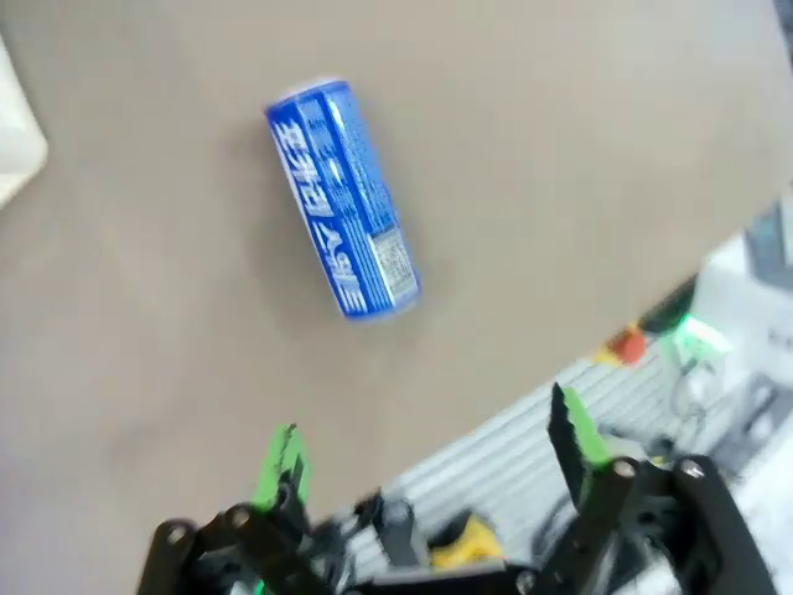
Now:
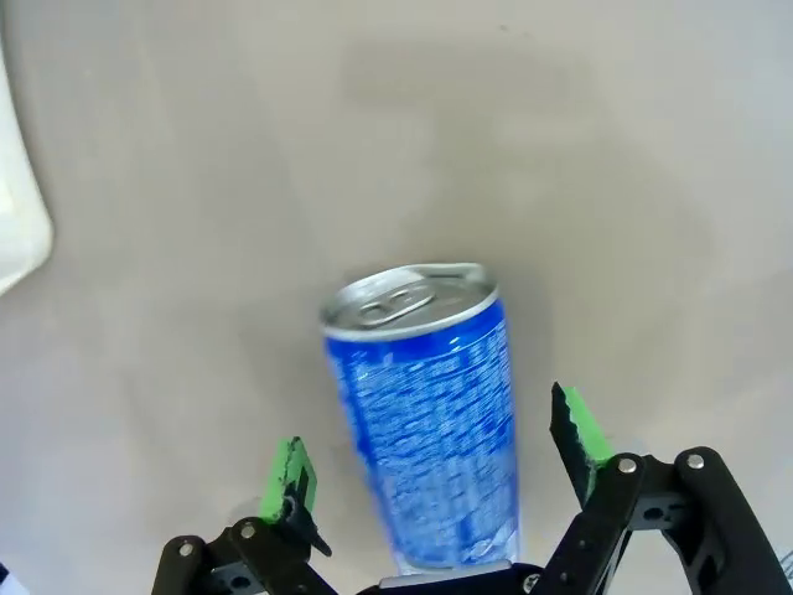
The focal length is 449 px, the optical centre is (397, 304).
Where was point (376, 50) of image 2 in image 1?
[232, 26]
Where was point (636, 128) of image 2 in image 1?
[370, 33]
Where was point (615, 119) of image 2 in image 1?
[357, 32]
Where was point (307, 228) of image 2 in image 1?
[209, 120]
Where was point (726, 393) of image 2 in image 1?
[488, 167]
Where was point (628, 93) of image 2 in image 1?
[362, 18]
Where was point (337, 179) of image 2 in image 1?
[221, 91]
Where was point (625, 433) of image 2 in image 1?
[426, 204]
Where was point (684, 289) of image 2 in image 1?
[425, 107]
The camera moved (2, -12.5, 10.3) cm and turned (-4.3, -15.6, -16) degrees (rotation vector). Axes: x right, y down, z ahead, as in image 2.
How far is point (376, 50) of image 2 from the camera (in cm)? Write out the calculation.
In image 1: (232, 26)
Lens distortion: too large to triangulate
Depth by eye ≈ 12.7 cm
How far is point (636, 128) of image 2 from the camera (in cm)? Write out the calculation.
In image 1: (370, 33)
Lens distortion: too large to triangulate
Depth by eye ≈ 12.8 cm
